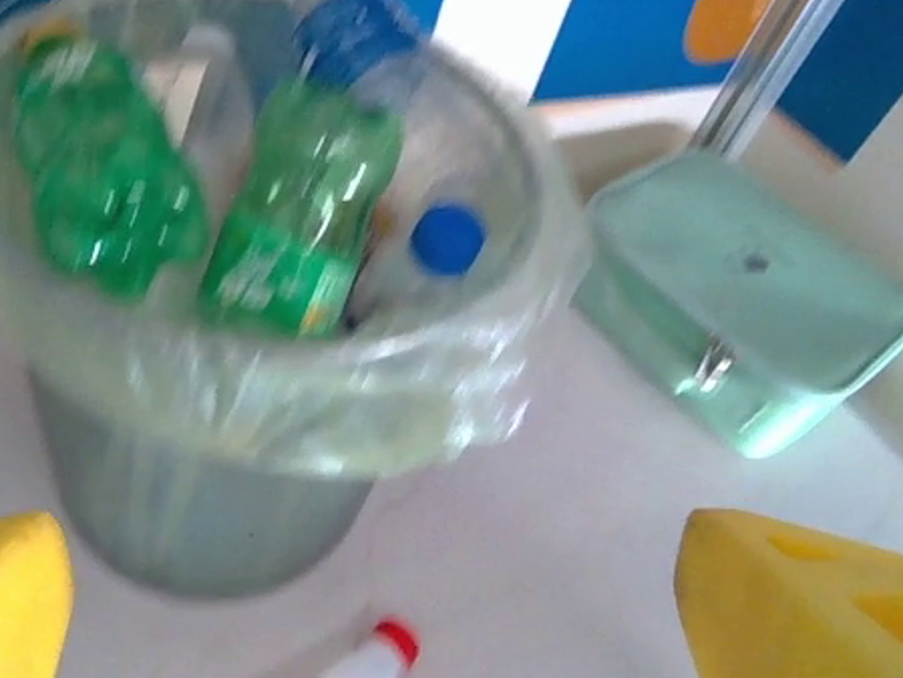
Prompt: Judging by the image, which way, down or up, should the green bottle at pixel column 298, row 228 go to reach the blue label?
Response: up

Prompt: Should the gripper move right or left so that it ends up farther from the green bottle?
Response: right

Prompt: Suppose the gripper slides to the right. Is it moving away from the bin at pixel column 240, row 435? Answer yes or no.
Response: yes

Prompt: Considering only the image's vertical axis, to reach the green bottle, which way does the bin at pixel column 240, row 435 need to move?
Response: up

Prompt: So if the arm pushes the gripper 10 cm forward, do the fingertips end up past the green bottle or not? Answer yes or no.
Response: no

